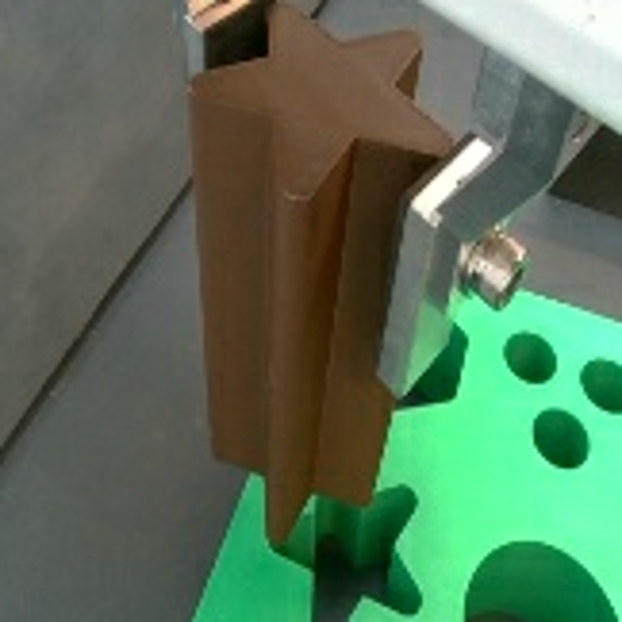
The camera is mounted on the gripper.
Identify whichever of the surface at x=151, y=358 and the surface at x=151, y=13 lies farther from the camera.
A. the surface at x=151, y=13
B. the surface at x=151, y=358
A
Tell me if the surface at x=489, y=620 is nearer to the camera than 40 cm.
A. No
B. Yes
B
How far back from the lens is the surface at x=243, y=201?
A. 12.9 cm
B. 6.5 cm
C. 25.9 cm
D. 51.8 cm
A
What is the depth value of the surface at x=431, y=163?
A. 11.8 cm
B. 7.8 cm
A
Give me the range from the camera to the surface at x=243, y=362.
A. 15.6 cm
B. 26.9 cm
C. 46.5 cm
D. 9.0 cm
A
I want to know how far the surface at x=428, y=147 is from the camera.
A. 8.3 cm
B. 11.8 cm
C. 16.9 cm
B
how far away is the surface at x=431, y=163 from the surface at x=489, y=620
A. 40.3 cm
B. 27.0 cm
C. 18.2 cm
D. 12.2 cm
C
